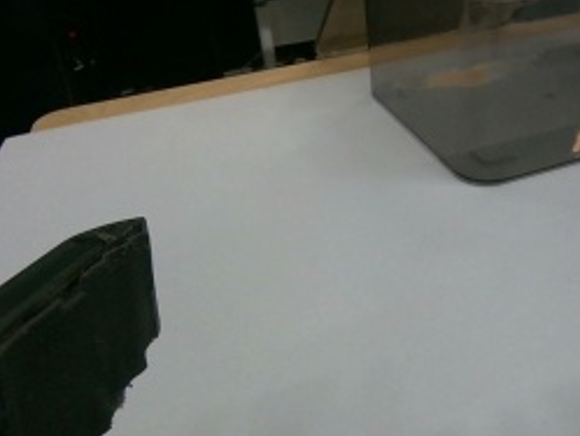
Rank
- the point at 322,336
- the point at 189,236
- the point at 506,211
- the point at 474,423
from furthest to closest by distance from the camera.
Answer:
the point at 189,236 → the point at 506,211 → the point at 322,336 → the point at 474,423

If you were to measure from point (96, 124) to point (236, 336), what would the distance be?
26.3cm

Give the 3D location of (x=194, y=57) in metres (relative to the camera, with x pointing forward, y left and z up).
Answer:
(1.704, 0.304, 0.524)

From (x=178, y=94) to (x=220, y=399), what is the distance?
1.187 ft

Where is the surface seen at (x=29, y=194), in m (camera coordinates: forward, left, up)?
(0.332, 0.158, 0.014)

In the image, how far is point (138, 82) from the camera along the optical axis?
1.814 m

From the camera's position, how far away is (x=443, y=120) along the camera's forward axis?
10.89 inches

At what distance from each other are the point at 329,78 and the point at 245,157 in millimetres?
138

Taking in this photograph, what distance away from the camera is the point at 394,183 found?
0.286 meters

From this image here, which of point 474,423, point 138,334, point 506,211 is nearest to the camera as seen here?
point 138,334

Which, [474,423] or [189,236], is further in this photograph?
[189,236]

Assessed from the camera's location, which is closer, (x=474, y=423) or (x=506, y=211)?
(x=474, y=423)

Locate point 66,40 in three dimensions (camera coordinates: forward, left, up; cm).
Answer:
(159.0, 65.2, 52.3)

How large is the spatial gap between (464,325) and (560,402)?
4.5cm

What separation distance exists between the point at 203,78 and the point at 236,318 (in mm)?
1622

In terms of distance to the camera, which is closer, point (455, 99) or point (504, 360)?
point (504, 360)

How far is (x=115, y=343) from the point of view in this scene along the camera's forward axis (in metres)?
0.078

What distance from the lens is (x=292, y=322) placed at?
21.2cm

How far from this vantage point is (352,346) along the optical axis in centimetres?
19.7

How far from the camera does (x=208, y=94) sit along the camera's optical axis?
18.70 inches

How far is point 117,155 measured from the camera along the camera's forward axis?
362 millimetres

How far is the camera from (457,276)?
0.218 m

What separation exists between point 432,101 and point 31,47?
4.267 ft
